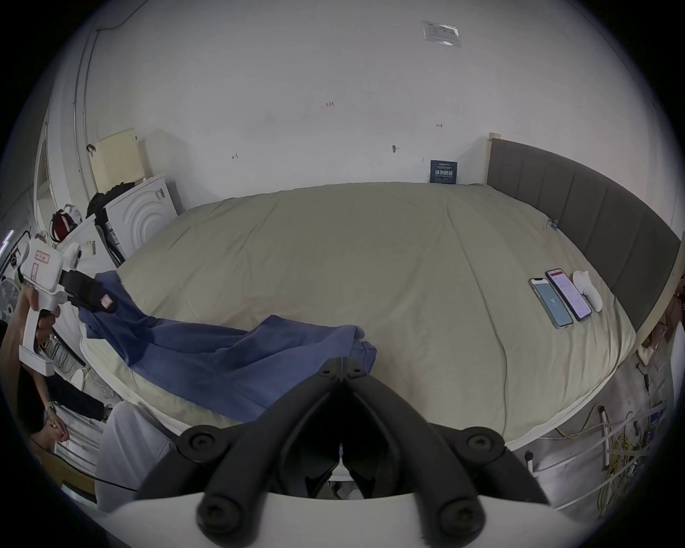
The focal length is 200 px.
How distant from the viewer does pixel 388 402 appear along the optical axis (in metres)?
0.07

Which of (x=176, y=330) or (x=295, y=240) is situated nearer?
(x=176, y=330)

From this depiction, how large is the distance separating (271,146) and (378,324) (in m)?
1.19

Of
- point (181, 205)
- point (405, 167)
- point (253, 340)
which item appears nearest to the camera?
point (253, 340)

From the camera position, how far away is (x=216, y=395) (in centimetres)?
21.3

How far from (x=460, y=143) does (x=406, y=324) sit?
3.919ft

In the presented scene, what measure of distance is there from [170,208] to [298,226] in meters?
1.26

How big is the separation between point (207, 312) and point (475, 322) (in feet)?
1.70

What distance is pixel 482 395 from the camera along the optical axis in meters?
0.20

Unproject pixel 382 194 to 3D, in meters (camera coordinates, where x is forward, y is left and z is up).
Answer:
(0.809, -0.170, 0.341)

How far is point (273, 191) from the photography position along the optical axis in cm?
118.2

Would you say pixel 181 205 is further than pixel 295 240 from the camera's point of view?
Yes

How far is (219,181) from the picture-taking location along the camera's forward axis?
1142 millimetres

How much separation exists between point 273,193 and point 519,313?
3.751ft

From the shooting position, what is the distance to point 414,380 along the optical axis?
0.788 feet

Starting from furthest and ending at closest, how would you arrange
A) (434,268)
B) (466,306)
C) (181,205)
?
1. (181,205)
2. (434,268)
3. (466,306)

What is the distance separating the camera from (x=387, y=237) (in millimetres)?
523

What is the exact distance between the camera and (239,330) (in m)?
0.31

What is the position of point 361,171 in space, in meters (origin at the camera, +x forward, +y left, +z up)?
(1.086, -0.112, 0.600)

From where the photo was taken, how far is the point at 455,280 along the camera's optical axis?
376 millimetres

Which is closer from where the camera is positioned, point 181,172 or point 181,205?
point 181,172

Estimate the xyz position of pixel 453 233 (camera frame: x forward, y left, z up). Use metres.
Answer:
(0.510, -0.314, 0.114)

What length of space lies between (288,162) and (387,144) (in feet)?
1.94
